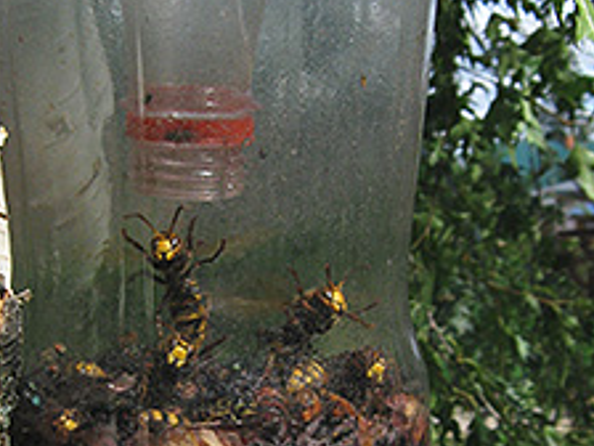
Prompt: Find the distance between the wasp on bottle wall at <178, 288> and the camera. (Unit: inches) Answer in a sentence.
Response: The camera sees the wasp on bottle wall at <178, 288> at a depth of 18.4 in.

Prompt: Report the depth value at the surface at <300, 157>. (Unit: inches) Answer in a sentence.
Response: Seen from the camera, the surface at <300, 157> lies at a depth of 19.5 in.

Prompt: Work out how far the surface at <17, 94> is from the camera's viewpoint. (Unit: inches) Answer in a sentence.
Response: In camera coordinates, the surface at <17, 94> has a depth of 19.0 in.

Prompt: distance camera the surface at <160, 139>
(Unit: inches) Answer in a sentence.
Response: From the viewpoint of this photo, the surface at <160, 139> is 18.2 in away.

Prompt: Can you tell if the surface at <319, 1> is more than 9 in away from the camera?
Response: Yes.

Prompt: How long would a straight line from the surface at <17, 94> to the wasp on bottle wall at <178, 288> be in inches? Answer in a sentence.
Response: In the real scene, the surface at <17, 94> and the wasp on bottle wall at <178, 288> are separated by 2.5 in, point to point.

